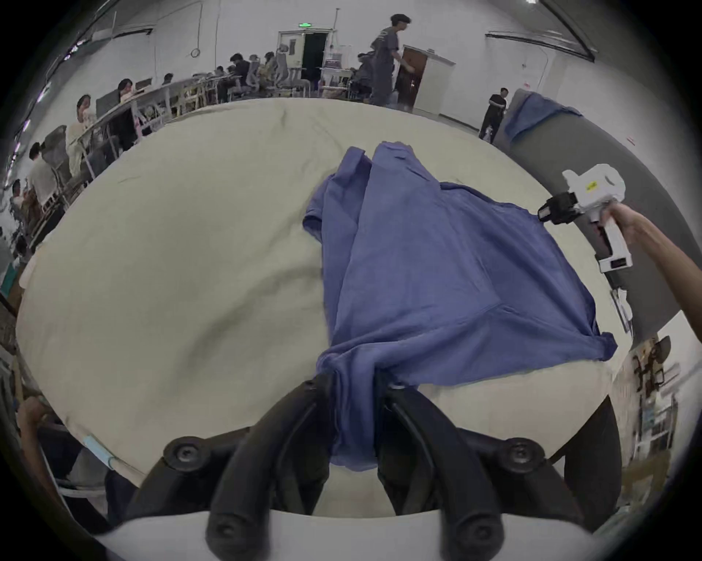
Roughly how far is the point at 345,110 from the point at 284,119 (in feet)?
1.046

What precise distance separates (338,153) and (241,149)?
0.670ft

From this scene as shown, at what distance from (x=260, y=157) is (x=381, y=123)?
1.605 feet

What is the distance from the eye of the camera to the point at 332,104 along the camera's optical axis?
72.1 centimetres

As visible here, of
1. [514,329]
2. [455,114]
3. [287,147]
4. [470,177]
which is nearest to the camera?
[514,329]

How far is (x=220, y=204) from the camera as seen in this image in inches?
9.38

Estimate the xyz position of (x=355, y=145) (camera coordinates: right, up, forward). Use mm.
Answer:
(8, 297, 396)

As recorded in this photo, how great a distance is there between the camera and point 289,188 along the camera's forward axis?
0.274 meters

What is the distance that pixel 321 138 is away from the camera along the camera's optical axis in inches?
15.76

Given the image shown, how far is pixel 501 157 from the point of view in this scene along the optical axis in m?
0.786

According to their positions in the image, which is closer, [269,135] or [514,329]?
[514,329]

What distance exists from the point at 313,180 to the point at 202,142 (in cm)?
38.5

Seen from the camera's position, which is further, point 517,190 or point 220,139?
point 517,190

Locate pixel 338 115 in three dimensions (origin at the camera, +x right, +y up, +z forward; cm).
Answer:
(-4.4, 57.2, 57.1)

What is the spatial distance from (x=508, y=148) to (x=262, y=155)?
140.9 centimetres

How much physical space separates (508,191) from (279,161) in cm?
60.0

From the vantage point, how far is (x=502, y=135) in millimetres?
888

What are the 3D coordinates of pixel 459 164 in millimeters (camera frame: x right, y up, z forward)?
(296, 322, 466)

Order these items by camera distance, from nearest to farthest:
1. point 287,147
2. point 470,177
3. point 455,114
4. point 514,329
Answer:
point 514,329 < point 287,147 < point 470,177 < point 455,114

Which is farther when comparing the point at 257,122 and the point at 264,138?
the point at 257,122

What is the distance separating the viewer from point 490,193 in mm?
398

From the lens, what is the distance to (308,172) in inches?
12.00

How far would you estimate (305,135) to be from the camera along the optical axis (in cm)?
40.7
